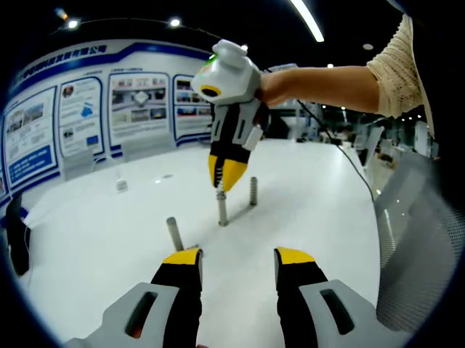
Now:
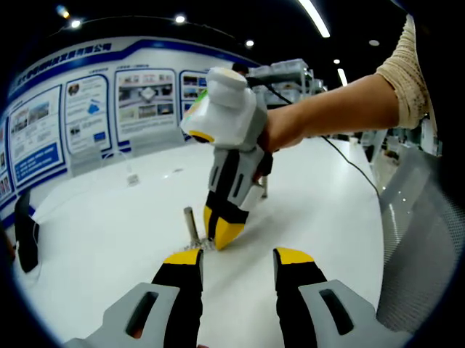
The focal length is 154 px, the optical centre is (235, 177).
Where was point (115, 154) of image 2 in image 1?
[107, 159]
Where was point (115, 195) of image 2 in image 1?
[107, 199]
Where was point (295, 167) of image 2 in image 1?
[288, 170]
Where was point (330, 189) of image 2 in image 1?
[325, 191]
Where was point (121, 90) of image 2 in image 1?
[115, 93]
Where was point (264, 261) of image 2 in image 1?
[260, 264]
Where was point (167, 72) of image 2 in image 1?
[161, 76]
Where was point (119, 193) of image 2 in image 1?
[110, 197]
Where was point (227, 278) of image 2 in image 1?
[221, 284]
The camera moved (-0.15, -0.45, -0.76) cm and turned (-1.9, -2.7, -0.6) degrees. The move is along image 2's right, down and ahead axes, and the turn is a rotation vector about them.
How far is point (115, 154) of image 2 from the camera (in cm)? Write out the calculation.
Match in image 1: (107, 159)
Lens distortion: too large to triangulate
Depth ~ 152.8 cm
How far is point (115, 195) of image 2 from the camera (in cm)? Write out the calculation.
Match in image 1: (107, 199)
Lens distortion: too large to triangulate
Depth ~ 34.1 cm
